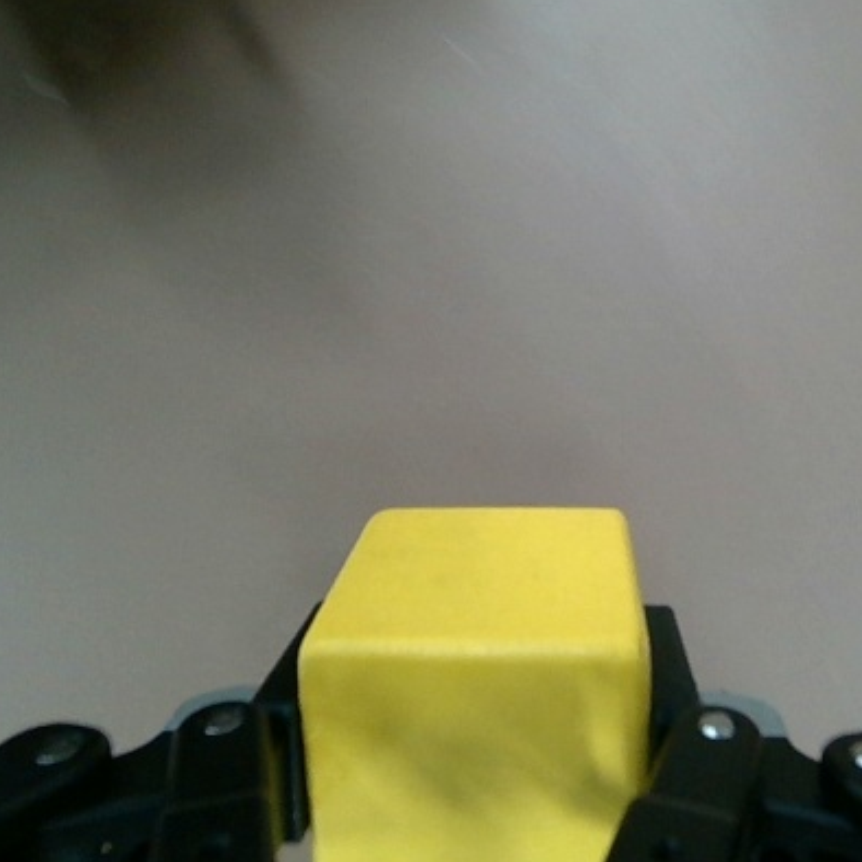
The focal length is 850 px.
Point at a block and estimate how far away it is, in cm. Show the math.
Pixel: (478, 657)
Opposite edges: (300, 688), (648, 688)
Apparent span = 648 - 300 = 348 px
Physical span: about 4.9 cm
Distance from the camera = focal length * physical span / apparent span = 850 * 4.9 / 348 = 12.0 cm
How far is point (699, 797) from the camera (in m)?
0.098
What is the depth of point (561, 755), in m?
0.118
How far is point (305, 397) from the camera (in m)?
0.331
